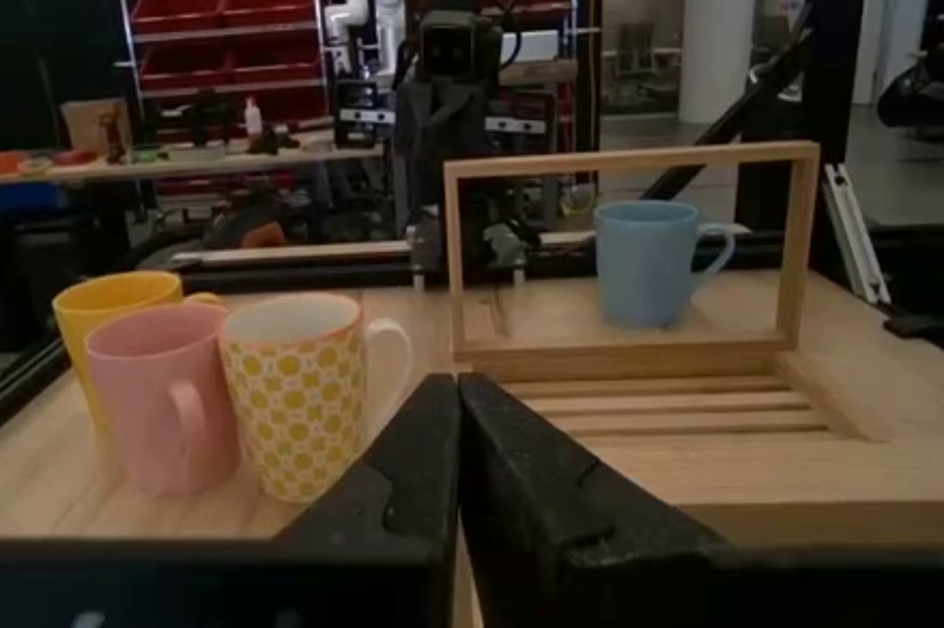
Operator: Is the yellow-dotted mug near <319, 411> too far for the gripper's fingertips, given they can travel 200 millimetres at most?
Robot: yes
Operator: Keeping the pink mug near <162, 392> where it is, which way must the yellow-dotted mug near <319, 411> be moved to reach it, right or left?
Robot: left
Operator: So if the arm pushes the gripper 100 millimetres forward, do the fingertips end up past the pink mug near <162, 392> or not?
Robot: no
